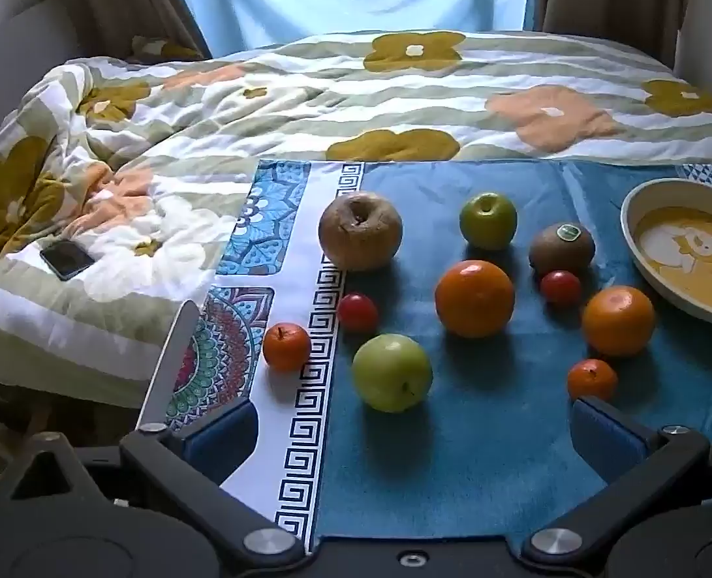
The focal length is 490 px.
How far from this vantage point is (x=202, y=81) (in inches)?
47.13

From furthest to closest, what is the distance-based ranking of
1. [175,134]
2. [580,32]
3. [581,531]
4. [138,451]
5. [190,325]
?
[580,32] → [175,134] → [190,325] → [138,451] → [581,531]

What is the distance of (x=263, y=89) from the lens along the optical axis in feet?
3.810

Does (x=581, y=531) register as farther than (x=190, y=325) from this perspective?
No

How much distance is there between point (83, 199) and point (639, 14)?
174.4 centimetres

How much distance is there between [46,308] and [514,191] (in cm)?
77.2

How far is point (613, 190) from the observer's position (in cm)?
48.8

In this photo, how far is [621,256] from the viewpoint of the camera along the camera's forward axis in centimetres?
41.6

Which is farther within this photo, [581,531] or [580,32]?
[580,32]

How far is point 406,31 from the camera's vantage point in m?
1.310

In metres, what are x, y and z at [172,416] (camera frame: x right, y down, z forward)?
(-0.147, 0.099, 0.358)

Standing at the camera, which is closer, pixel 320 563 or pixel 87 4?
pixel 320 563

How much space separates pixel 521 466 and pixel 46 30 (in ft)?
5.970

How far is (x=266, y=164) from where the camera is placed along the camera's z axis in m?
0.576

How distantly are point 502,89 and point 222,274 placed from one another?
2.876 ft

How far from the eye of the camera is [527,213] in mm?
474

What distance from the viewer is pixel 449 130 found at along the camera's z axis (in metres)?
0.939

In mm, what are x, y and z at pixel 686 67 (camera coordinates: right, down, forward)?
(1078, -755, 1221)

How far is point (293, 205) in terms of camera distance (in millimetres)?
528

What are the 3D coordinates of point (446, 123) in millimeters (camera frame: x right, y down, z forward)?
(180, -342, 953)

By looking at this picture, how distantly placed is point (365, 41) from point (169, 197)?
2.516 ft

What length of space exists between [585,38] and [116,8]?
1.652m

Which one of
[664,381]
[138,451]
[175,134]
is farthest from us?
[175,134]
